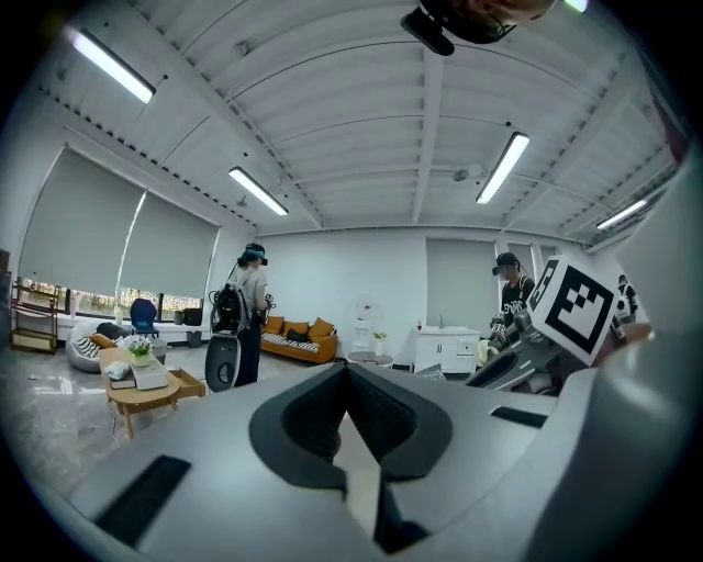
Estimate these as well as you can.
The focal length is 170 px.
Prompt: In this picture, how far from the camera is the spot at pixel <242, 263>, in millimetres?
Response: Estimated at 1267mm.

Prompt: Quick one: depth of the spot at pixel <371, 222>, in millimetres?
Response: Close to 3072mm.

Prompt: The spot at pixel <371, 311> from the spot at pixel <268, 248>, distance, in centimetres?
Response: About 285cm, straight-line.

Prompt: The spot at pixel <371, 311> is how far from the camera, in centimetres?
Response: 281cm or so.

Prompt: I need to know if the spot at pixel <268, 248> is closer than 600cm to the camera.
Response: Yes.

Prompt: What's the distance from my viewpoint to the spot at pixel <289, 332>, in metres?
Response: 2.90m.

